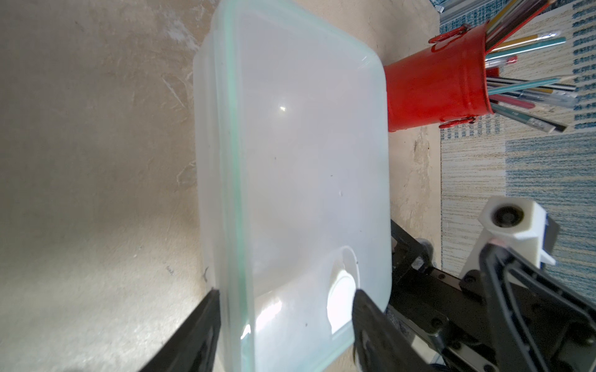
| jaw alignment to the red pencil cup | Right by 172 mm and up by 76 mm |
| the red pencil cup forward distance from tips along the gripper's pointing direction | 199 mm |
